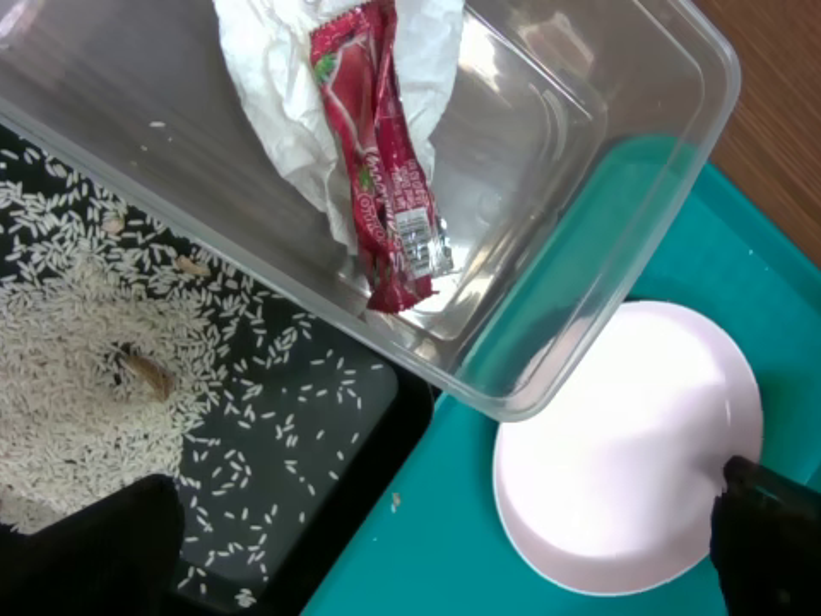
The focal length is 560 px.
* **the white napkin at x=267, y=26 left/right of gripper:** Left
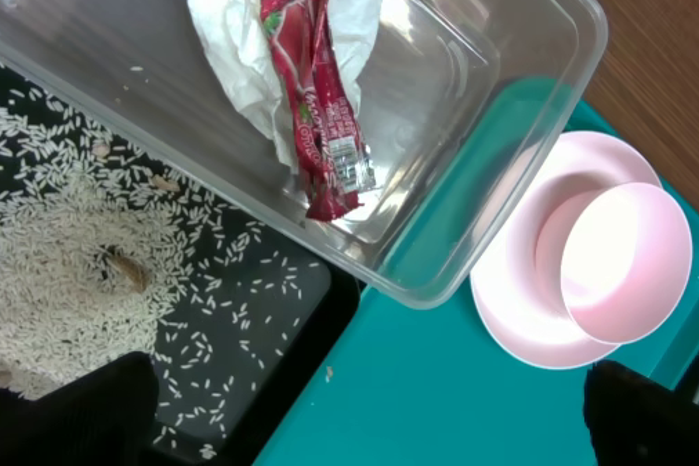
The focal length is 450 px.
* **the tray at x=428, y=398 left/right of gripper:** Right
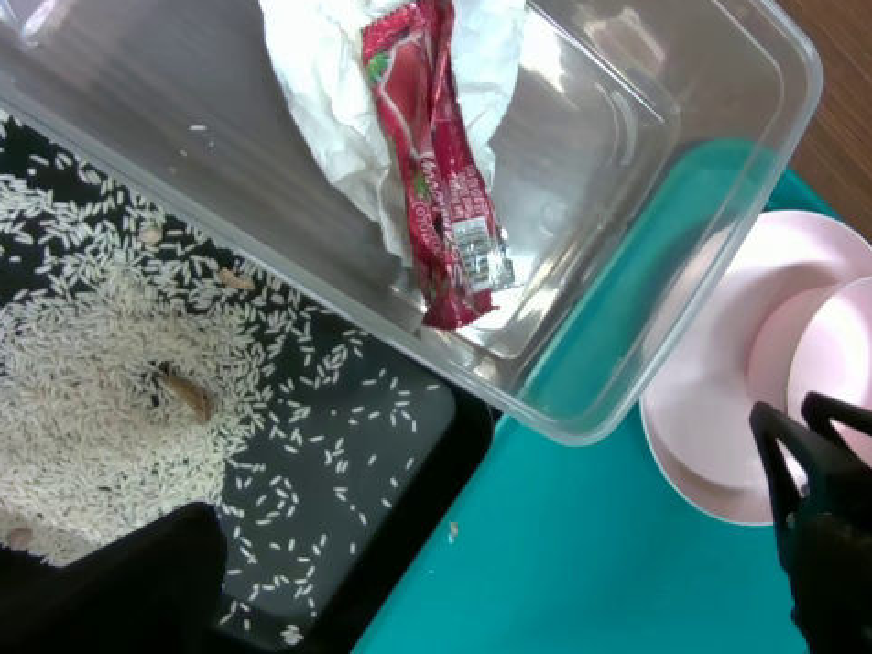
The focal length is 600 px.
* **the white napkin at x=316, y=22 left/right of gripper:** Left
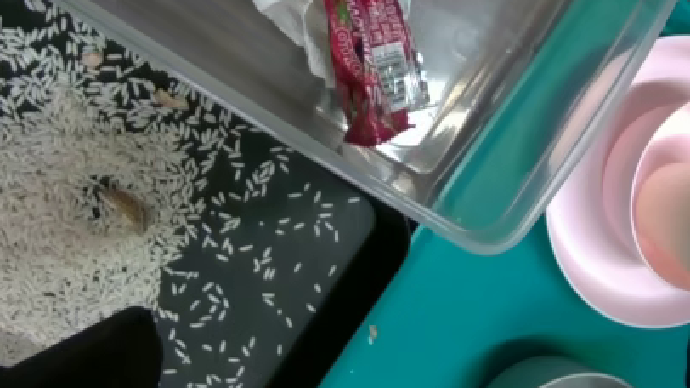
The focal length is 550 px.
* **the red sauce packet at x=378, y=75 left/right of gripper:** Left
